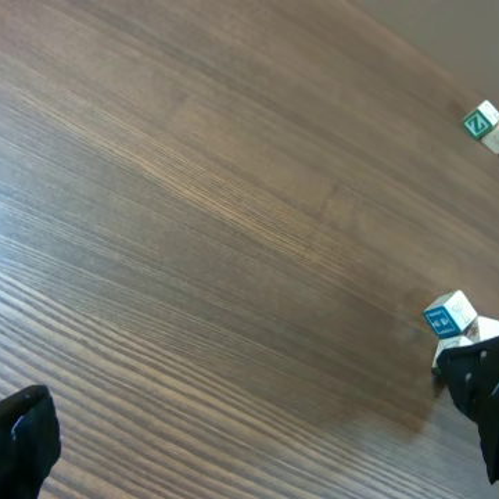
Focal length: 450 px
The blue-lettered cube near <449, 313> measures 4.0 cm across.
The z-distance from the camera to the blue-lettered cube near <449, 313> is 40.4 cm.
